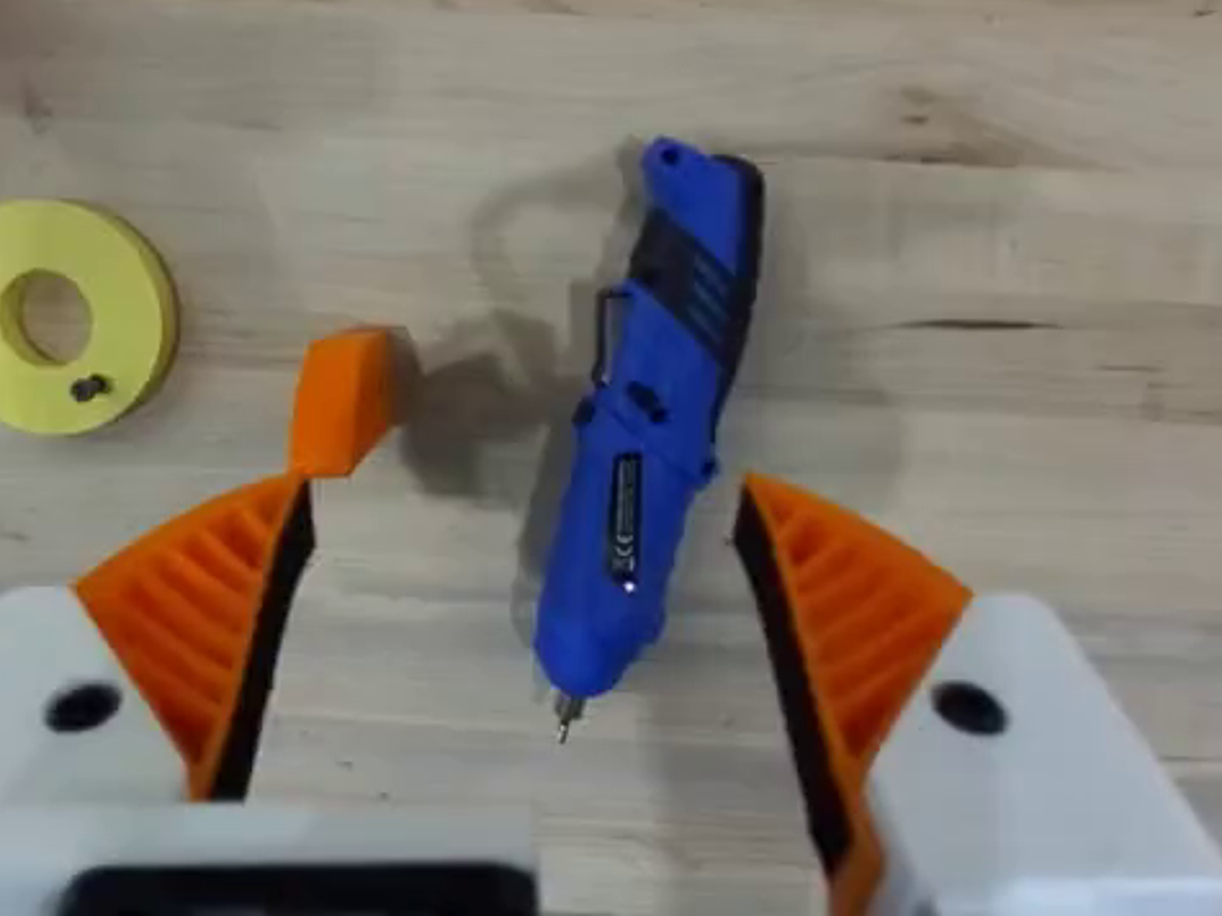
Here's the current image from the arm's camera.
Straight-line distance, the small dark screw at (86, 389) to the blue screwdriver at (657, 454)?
0.214 metres
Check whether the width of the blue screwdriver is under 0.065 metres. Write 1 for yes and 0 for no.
1
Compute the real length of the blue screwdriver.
0.201 metres
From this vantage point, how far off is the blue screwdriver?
0.332 metres
